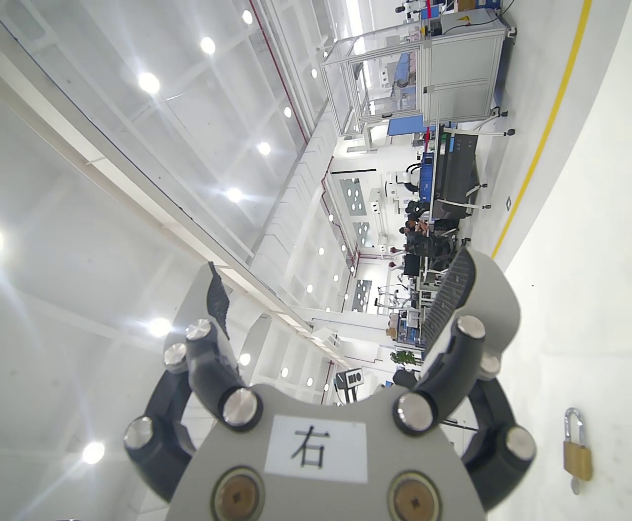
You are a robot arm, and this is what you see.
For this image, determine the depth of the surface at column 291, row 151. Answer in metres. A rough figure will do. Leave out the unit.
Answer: 5.46
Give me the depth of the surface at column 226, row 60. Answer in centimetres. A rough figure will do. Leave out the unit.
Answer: 391
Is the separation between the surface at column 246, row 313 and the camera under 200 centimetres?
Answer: No
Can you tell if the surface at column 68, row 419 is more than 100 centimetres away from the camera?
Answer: Yes
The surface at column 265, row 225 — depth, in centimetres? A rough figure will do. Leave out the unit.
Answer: 485
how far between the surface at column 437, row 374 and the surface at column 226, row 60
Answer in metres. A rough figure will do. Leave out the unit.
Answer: 5.22
